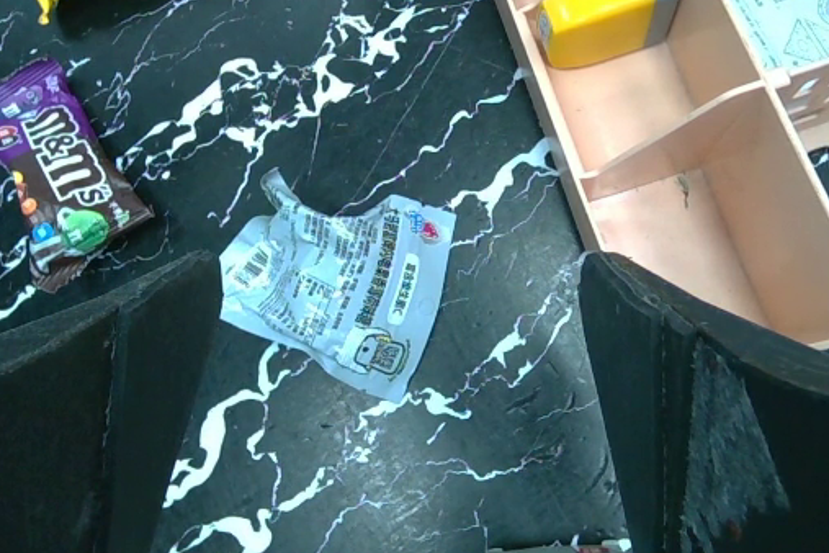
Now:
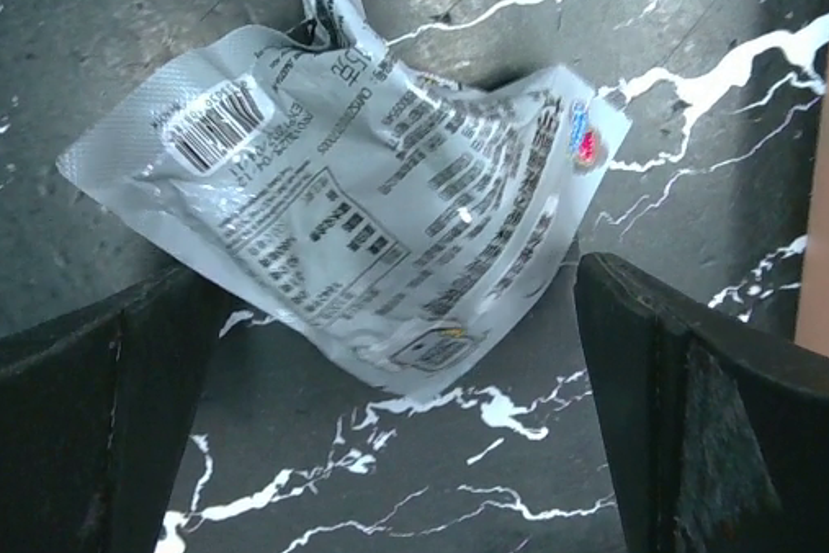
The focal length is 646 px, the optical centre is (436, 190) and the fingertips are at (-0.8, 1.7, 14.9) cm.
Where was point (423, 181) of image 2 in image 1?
[331, 254]
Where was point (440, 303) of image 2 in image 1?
[363, 316]
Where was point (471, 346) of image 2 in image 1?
[403, 351]
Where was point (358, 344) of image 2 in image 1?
[333, 352]
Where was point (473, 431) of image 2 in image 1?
[425, 420]
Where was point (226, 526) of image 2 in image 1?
[293, 515]
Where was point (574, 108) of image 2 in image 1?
[409, 212]
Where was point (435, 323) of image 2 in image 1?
[367, 330]
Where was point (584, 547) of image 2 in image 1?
[525, 499]
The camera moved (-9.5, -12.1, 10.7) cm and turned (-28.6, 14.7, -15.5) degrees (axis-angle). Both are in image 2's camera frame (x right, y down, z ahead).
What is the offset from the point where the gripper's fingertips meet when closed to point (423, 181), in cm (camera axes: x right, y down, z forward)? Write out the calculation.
Same point in image 1: (331, 254)
Lens distortion: small
Without the rotation = (331, 254) rotated by (28.6, -14.7, 15.5) degrees = (161, -155)
Shift in y = -155 - 181 = -336 px
Pixels from centre = -155 - 190 = -345 px
Depth = (focal length * move down - pixels from centre * move ahead) / shift = (646 * (-12.1) - (-345) * 10.7) / (-336) = (-7816.6 - (-3691.5)) / (-336) = -4125.1 / (-336) = 12.3 cm
Right of the camera = (x - centre x) * depth / focal length = (423 - 436) * 12.3 / 646 = -0.2 cm
Down from the camera = (y - centre y) * depth / focal length = (181 - 190) * 12.3 / 646 = -0.2 cm
From the fingertips = (right, down, depth) - fingertips = (-0.2, -0.2, 12.3) - (-0.8, 1.7, 14.9) = (0.6, -1.9, -2.6) cm
Between the fingers? no
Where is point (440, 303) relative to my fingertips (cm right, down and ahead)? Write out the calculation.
Same point in image 1: (363, 316)
Lens distortion: small
Without the rotation = (363, 316) rotated by (28.6, -14.7, 15.5) degrees = (190, -68)
Shift in y = -68 - 303 = -371 px
Pixels from centre = -68 - 190 = -258 px
Depth = (focal length * move down - pixels from centre * move ahead) / shift = (646 * (-12.1) - (-258) * 10.7) / (-371) = (-7816.6 - (-2760.6)) / (-371) = -5056 / (-371) = 13.6 cm
Right of the camera = (x - centre x) * depth / focal length = (440 - 436) * 13.6 / 646 = 0.1 cm
Down from the camera = (y - centre y) * depth / focal length = (303 - 190) * 13.6 / 646 = 2.4 cm
From the fingertips = (right, down, depth) - fingertips = (0.1, 2.4, 13.6) - (-0.8, 1.7, 14.9) = (0.9, 0.7, -1.3) cm
Between the fingers? yes
